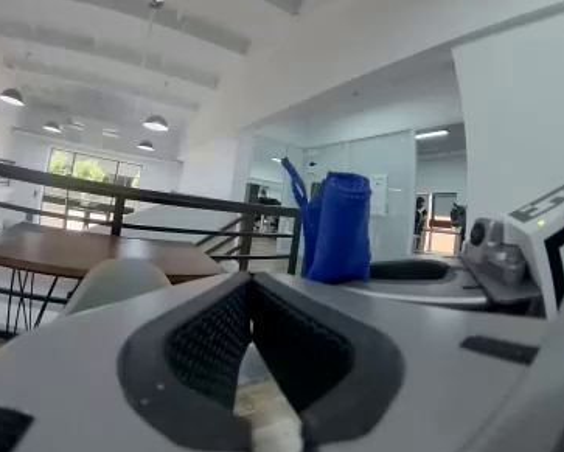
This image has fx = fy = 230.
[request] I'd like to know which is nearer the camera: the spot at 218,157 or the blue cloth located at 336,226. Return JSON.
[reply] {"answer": "blue cloth located at 336,226"}
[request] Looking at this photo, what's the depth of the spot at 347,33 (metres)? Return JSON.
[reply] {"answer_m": 1.729}
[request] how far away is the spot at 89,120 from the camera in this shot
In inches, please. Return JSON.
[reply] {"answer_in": 184.6}
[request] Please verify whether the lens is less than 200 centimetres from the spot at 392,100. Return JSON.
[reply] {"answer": false}
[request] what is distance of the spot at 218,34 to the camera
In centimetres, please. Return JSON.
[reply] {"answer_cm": 297.9}
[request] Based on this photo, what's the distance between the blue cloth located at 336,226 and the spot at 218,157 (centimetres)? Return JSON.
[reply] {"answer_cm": 491.5}
